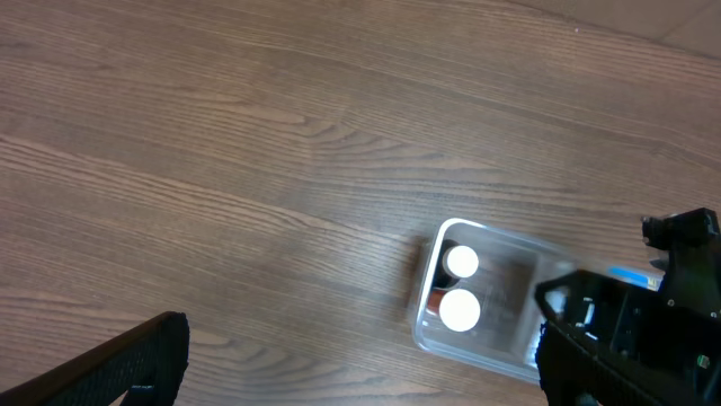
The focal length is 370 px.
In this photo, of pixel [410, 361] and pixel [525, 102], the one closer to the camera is pixel [410, 361].
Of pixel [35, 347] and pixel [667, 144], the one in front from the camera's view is pixel [35, 347].
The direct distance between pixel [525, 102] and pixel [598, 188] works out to 15.3 centimeters.
